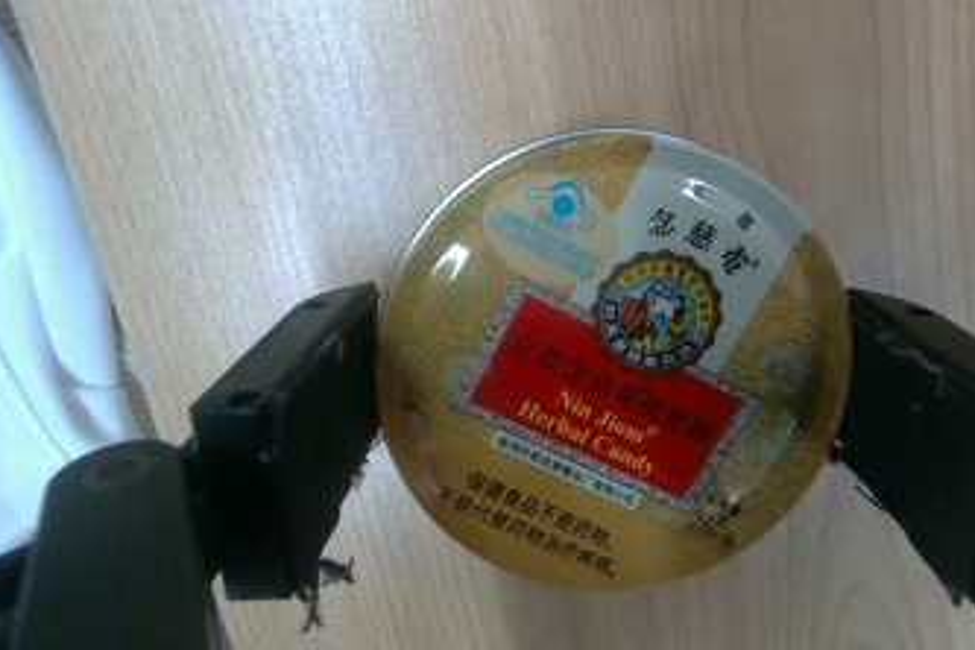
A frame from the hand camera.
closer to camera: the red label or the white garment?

the red label

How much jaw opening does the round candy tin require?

around 0.062 m

